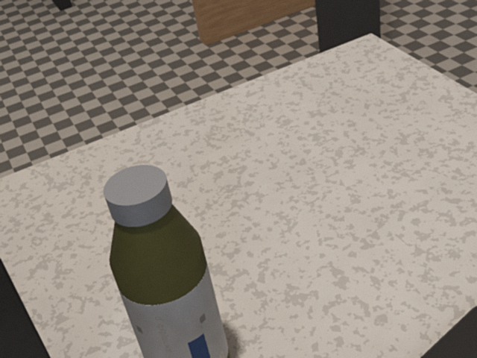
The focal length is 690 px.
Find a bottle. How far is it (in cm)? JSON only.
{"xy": [162, 269], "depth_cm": 32.7}
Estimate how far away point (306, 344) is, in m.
0.409
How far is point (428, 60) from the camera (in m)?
2.079
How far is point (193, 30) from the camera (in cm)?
249.4
